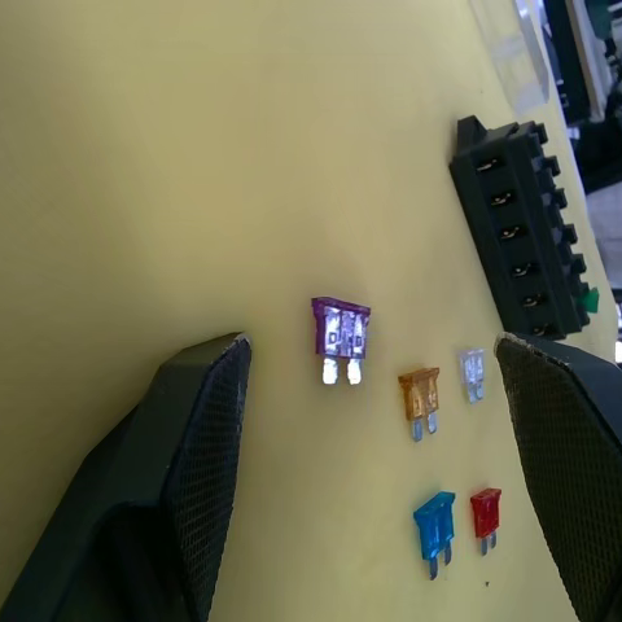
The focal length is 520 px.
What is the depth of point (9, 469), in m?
0.066
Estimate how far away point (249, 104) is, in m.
0.112
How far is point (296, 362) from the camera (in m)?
0.111
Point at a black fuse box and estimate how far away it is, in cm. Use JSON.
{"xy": [502, 171], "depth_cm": 21.2}
